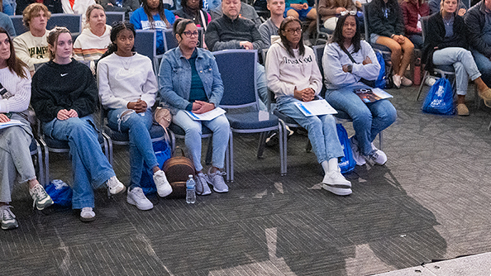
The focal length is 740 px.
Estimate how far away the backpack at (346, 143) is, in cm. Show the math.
Edges: (338, 123), (349, 172)
True span ≈ 37.7 cm
Span in pixels = √((349 − 338)² + (172 − 123)²) = 50 px
Distance from the camera = focal length × true span ÷ span in pixels = 740 × 37.7 ÷ 50 = 558.0 cm
